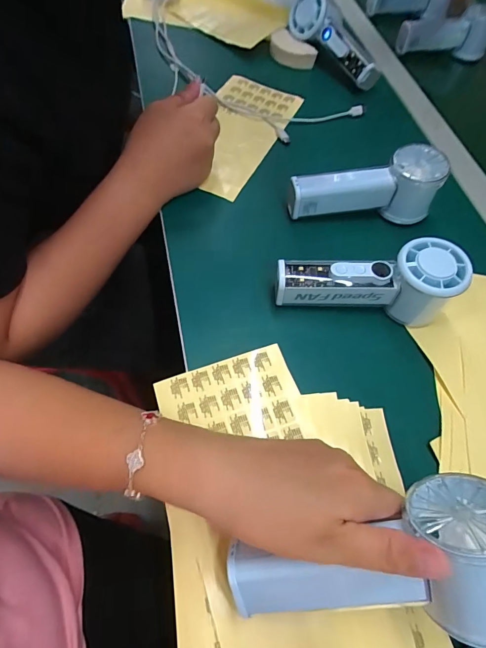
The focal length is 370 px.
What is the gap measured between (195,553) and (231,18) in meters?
0.68

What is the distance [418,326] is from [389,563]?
0.699 feet

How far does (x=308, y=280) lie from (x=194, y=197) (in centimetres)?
16.6

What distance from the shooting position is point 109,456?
0.659ft

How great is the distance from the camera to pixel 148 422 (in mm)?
212

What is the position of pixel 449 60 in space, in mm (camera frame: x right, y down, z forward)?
(338, -430, 609)

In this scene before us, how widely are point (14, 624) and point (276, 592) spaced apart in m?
0.19

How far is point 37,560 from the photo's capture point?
1.006 ft

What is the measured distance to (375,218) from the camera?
404 mm

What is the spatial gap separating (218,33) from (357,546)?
2.180 feet

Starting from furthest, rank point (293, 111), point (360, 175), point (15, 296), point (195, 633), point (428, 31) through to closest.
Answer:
point (428, 31), point (293, 111), point (360, 175), point (15, 296), point (195, 633)

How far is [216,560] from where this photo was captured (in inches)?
9.22

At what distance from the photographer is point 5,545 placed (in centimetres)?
29.5

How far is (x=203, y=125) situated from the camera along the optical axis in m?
0.34

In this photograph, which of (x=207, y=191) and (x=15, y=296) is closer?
(x=15, y=296)

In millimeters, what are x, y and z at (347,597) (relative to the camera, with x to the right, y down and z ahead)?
(55, 143, 194)

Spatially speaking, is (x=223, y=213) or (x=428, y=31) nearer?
(x=223, y=213)

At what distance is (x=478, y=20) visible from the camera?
1.862 ft

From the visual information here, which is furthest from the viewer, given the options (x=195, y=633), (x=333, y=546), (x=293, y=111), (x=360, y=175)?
(x=293, y=111)

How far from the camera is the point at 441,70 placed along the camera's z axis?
2.035ft

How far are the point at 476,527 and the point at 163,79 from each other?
605 mm

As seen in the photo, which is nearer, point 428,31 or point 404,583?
point 404,583

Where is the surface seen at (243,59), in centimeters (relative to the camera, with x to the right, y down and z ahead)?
(0.0, -37.7, 53.0)
